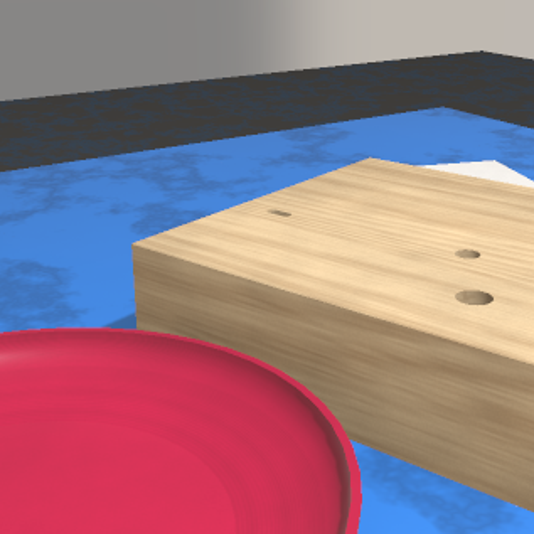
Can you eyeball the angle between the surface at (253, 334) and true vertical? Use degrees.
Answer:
approximately 0°
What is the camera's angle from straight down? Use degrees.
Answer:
approximately 69°
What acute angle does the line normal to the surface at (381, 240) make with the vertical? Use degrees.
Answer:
approximately 0°
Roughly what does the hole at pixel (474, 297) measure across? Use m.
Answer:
approximately 0.012 metres
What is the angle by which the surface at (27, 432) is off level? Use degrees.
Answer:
approximately 0°
